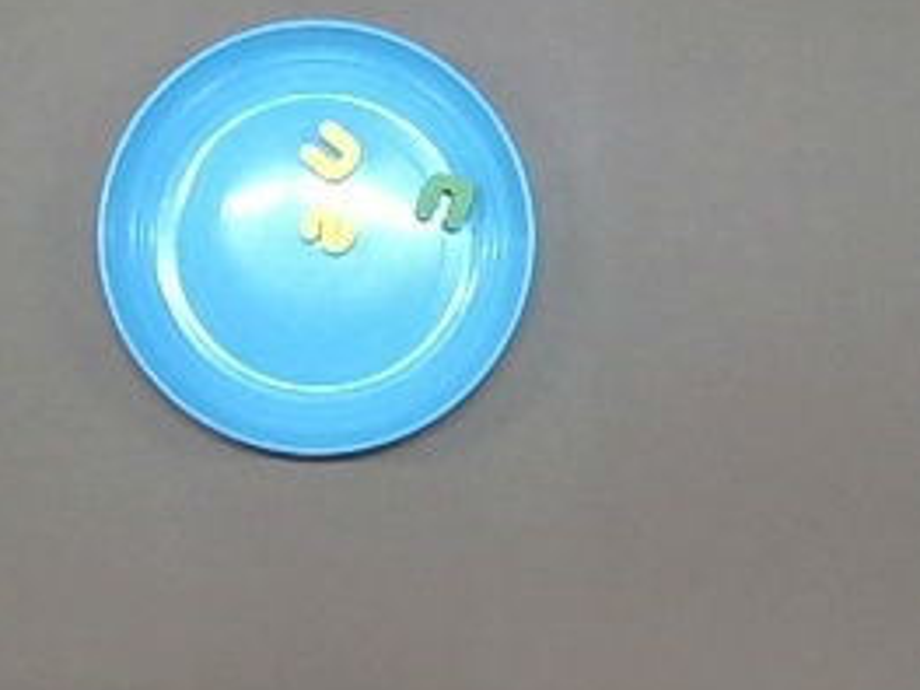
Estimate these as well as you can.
Can I get the width of the blue plate? A rough figure will do. roughly 20 cm
